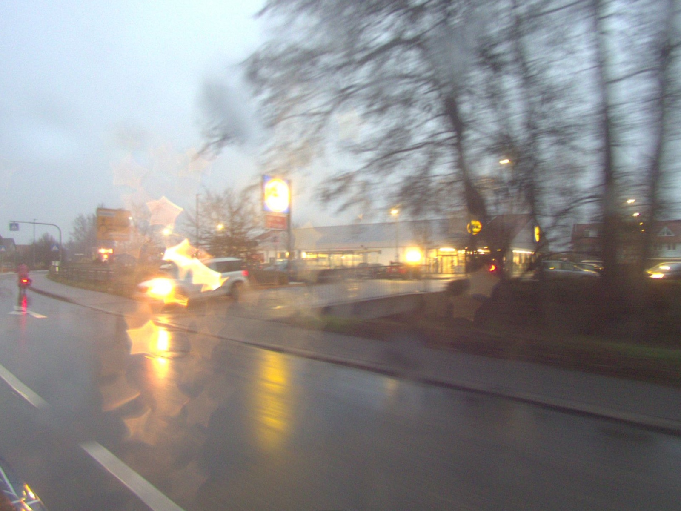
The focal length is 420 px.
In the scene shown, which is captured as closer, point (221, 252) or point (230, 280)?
point (230, 280)

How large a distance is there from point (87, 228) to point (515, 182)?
1927 cm

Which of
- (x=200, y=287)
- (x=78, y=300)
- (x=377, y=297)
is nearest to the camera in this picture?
(x=377, y=297)

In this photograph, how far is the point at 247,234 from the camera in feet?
87.9

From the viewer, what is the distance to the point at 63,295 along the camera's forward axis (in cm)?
2068

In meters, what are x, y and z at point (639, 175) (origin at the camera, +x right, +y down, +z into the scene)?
(5.13, -1.34, 7.38)

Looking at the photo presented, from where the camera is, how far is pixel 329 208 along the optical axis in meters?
12.4

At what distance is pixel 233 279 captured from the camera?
1628 centimetres

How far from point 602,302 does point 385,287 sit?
6846 mm

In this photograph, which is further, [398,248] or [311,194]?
[398,248]

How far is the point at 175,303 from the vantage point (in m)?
14.4

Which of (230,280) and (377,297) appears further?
(230,280)

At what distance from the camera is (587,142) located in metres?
8.02

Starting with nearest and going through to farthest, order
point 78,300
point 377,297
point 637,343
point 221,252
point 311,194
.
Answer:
point 637,343, point 311,194, point 377,297, point 78,300, point 221,252

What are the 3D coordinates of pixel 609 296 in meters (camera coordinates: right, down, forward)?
(5.03, 0.74, 8.05)

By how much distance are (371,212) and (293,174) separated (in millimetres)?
2423

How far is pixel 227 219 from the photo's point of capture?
24.4m

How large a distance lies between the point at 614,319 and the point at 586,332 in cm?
57

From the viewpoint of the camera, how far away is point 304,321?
10.4m

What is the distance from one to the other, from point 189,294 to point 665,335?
43.2ft

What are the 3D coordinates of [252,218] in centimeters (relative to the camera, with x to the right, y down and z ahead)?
(-579, -235, 2773)

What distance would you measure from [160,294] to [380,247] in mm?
43637

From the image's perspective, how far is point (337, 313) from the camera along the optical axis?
40.9 ft
